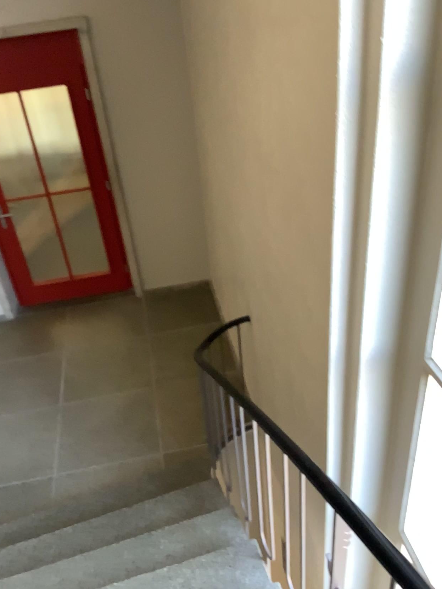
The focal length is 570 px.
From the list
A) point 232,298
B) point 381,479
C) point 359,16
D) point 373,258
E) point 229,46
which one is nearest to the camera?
point 359,16

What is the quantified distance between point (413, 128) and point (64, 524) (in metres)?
2.93

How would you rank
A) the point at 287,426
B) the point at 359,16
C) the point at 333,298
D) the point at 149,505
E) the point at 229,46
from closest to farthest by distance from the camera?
the point at 359,16, the point at 333,298, the point at 229,46, the point at 287,426, the point at 149,505

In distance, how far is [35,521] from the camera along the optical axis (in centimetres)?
340

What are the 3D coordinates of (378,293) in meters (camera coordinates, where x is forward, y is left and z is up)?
(1.74, -0.48, 0.00)

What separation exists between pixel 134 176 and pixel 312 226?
3.18 metres

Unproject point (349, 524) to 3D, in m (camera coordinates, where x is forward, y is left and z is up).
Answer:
(1.40, -0.32, -0.57)

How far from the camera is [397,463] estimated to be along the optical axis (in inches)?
84.3

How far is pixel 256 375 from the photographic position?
12.5 feet

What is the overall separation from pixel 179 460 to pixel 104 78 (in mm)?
2913

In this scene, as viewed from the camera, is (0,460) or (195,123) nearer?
(0,460)

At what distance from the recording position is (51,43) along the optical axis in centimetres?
435

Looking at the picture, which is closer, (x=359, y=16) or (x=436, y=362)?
(x=359, y=16)

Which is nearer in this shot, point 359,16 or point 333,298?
point 359,16

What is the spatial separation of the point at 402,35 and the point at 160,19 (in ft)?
11.2

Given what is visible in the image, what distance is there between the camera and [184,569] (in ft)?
8.50

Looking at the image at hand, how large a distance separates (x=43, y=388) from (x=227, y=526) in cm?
229

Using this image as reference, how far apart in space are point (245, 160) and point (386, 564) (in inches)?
83.5

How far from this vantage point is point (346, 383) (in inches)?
78.1

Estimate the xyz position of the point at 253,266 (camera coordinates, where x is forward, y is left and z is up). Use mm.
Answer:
(3235, -184, 157)

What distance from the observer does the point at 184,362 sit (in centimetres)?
467

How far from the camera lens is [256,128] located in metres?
2.52

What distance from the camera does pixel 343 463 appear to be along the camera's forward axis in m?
2.23
